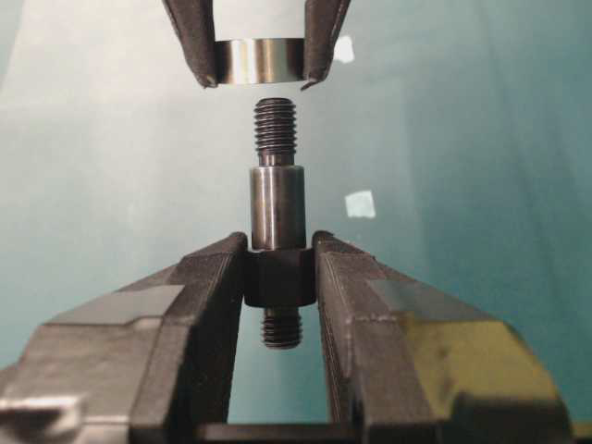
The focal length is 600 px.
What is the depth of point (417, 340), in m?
0.076
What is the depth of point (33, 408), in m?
0.064
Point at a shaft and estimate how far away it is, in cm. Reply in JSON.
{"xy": [276, 208], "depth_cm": 15.8}
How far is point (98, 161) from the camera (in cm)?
29.3
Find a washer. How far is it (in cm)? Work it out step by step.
Location: (264, 62)
Opposite edges: (217, 61), (303, 61)
Size in pixels = 303 - 217 = 86 px
Physical size ≈ 1.9 cm
Depth = focal length × physical size / size in pixels = 600 × 1.9 / 86 = 13.3 cm
